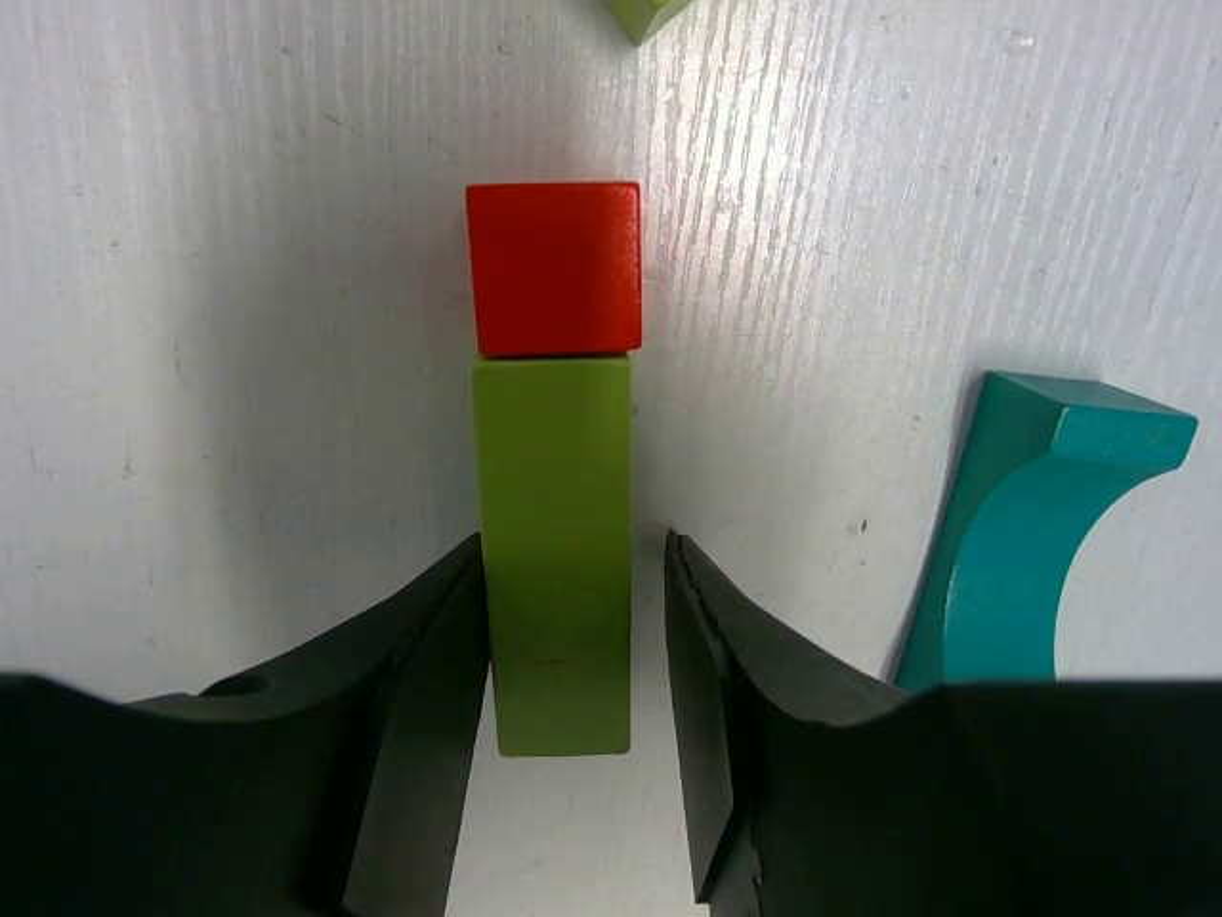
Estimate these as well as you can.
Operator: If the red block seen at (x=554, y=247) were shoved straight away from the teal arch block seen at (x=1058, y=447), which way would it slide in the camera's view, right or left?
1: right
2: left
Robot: 2: left
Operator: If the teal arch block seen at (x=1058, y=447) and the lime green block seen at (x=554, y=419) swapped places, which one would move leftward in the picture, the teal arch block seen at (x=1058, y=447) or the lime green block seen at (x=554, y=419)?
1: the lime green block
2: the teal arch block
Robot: 2: the teal arch block
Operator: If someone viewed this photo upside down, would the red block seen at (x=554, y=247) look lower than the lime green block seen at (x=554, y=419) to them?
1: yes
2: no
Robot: 1: yes
